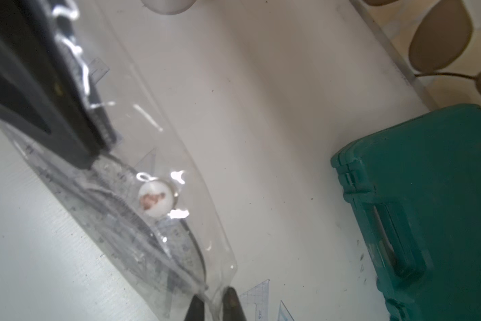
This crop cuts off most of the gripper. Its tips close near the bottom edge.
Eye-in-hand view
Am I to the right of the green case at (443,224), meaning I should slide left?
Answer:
No
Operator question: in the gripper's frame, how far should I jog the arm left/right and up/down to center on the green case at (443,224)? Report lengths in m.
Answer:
Right: 0.281 m / down: 0.083 m
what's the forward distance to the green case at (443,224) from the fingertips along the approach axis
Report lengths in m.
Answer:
0.162 m
